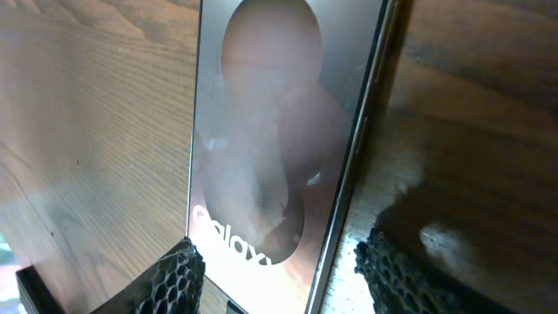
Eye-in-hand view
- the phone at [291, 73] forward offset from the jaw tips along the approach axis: 0.8 in
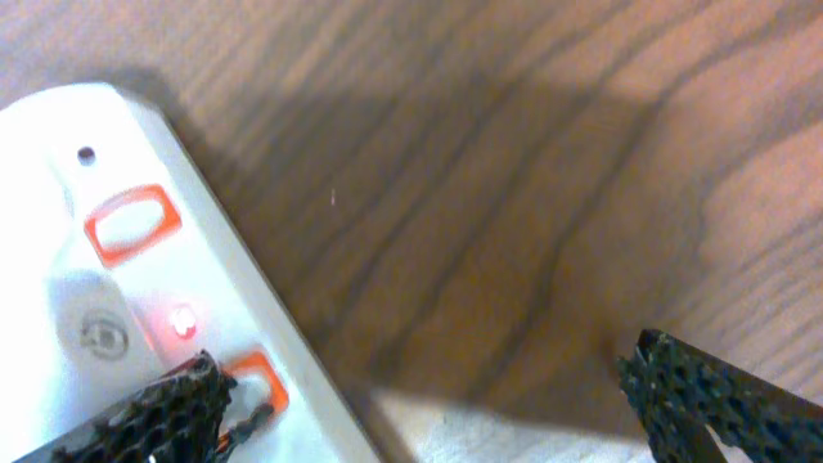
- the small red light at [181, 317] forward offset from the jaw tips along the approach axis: 0.5 in
